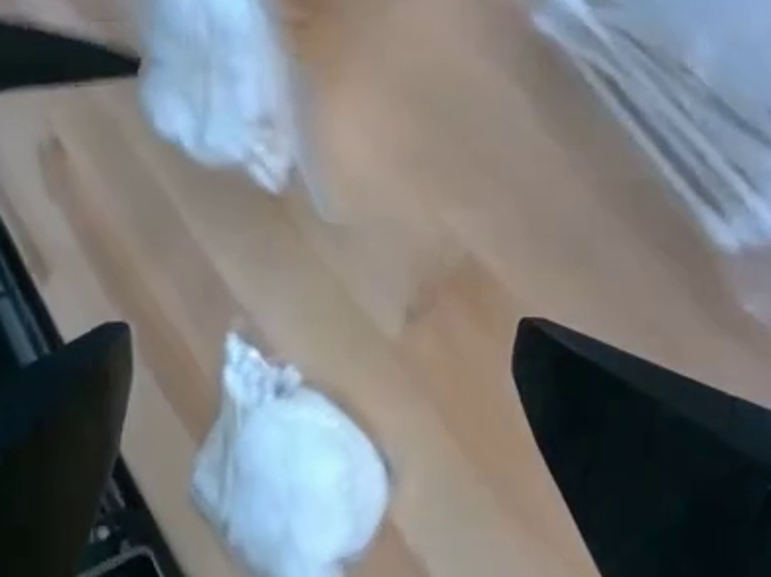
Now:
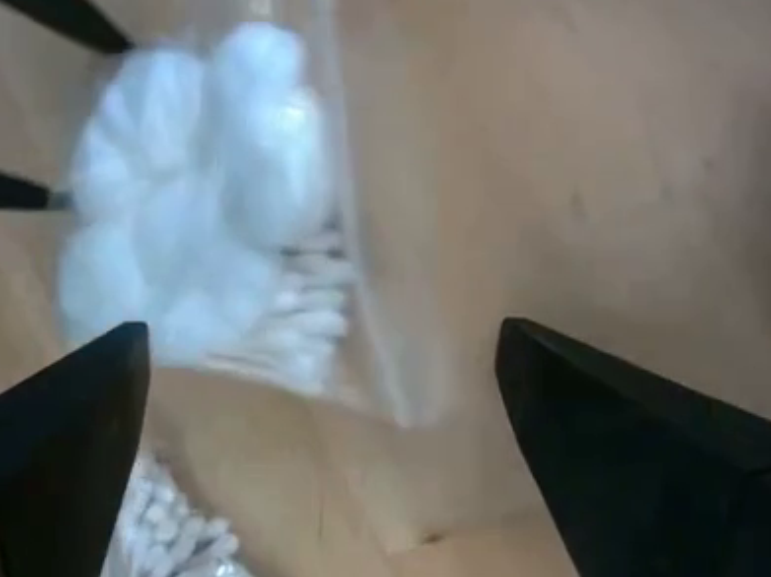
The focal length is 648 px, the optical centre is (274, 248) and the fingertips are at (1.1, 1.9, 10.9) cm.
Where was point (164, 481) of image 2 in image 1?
[250, 348]
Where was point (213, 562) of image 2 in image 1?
[291, 395]
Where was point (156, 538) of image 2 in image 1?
[249, 380]
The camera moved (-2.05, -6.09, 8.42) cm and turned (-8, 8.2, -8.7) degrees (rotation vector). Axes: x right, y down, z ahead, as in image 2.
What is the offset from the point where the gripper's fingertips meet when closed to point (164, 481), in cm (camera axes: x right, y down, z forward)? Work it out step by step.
In image 1: (250, 348)
Lens distortion: small
Without the rotation = (250, 348) rotated by (8, -8.2, 8.7) degrees = (149, 246)
Disparity in y = 246 − 481 = -235 px
Pixels from centre = 246 − 248 = -2 px
Depth = (focal length × move down − pixels from centre × move ahead) / disparity = (648 × (-6.09) − (-2) × 8.42) / (-235) = (-3946.32 − (-16.84)) / (-235) = -3929.48 / (-235) = 16.7 cm
Right of the camera = (x − centre x) × depth / focal length = (164 − 274) × 16.7 / 648 = -2.8 cm
Down from the camera = (y − centre y) × depth / focal length = (481 − 248) × 16.7 / 648 = 6.0 cm
From the fingertips = (right, down, depth) − fingertips = (-2.8, 6.0, 16.7) − (1.1, 1.9, 10.9) = (-3.9, 4.1, 5.8) cm
If I closed now, would that point be between the fingertips? no
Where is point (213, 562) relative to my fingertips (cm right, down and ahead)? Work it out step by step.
In image 1: (291, 395)
Lens distortion: small
Without the rotation = (291, 395) rotated by (8, -8.2, 8.7) degrees = (183, 297)
Disparity in y = 297 − 562 = -265 px
Pixels from centre = 297 − 248 = 49 px
Depth = (focal length × move down − pixels from centre × move ahead) / disparity = (648 × (-6.09) − 49 × 8.42) / (-265) = (-3946.32 − 412.58) / (-265) = -4358.9 / (-265) = 16.4 cm
Right of the camera = (x − centre x) × depth / focal length = (213 − 274) × 16.4 / 648 = -1.5 cm
Down from the camera = (y − centre y) × depth / focal length = (562 − 248) × 16.4 / 648 = 7.9 cm
From the fingertips = (right, down, depth) − fingertips = (-1.5, 7.9, 16.4) − (1.1, 1.9, 10.9) = (-2.6, 6.0, 5.5) cm
If I closed now, would that point be between the fingertips? no
